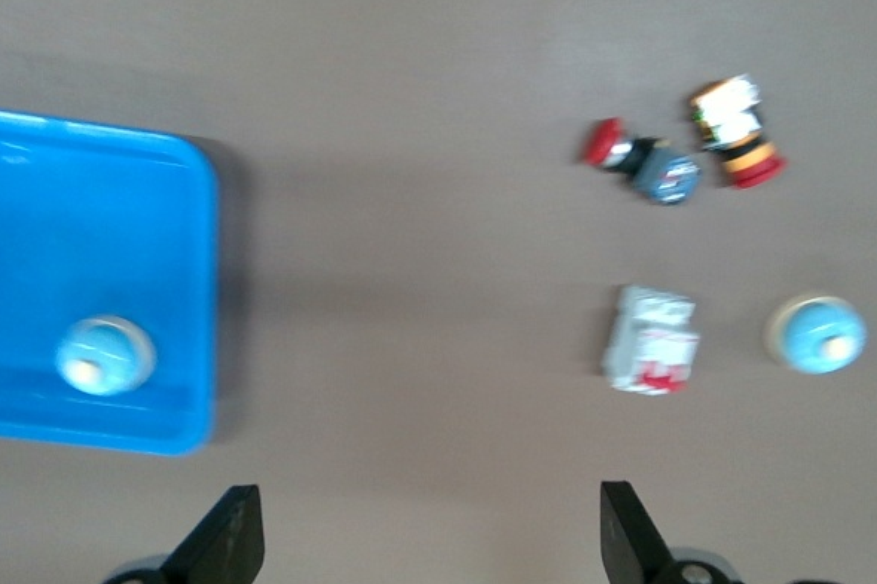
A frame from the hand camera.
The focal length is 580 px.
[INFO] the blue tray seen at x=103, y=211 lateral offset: Left by 27 cm.
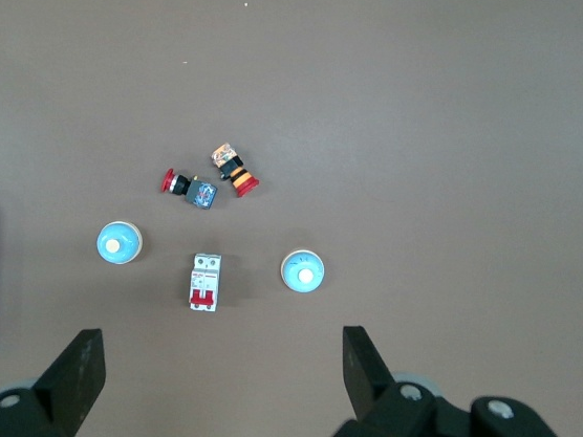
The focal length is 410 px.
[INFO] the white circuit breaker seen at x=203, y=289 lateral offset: Left by 5 cm.
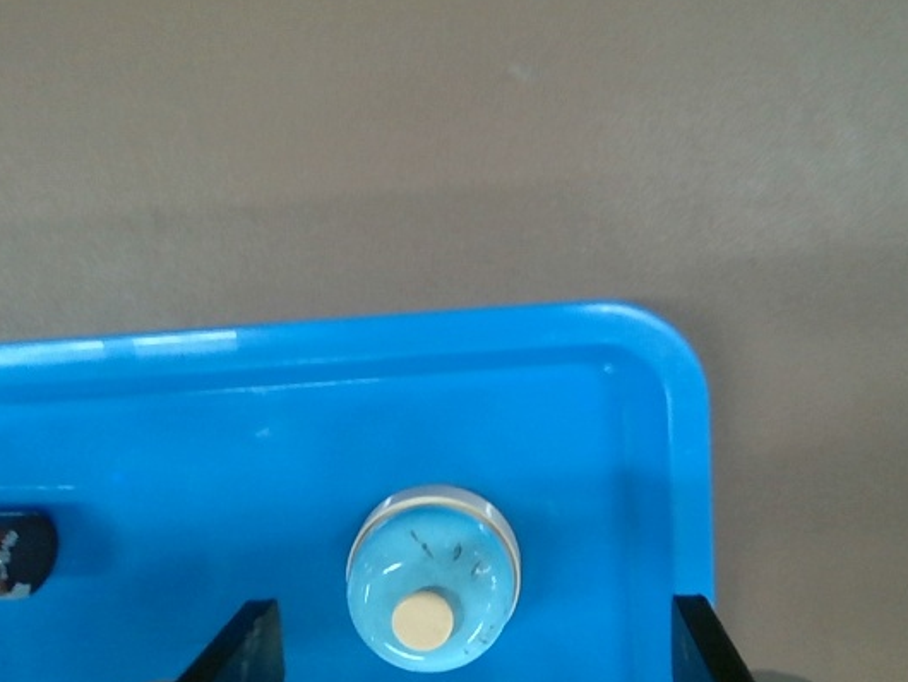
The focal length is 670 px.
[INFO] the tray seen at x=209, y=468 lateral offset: Left by 10 cm.
